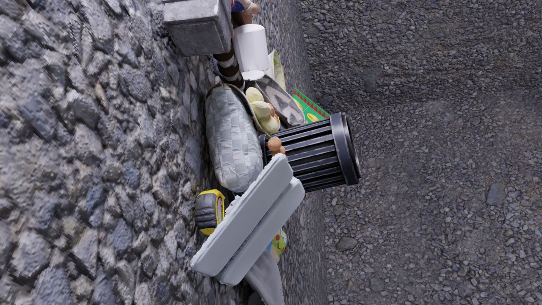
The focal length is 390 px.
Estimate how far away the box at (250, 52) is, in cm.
84.1
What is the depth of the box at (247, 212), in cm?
60.5
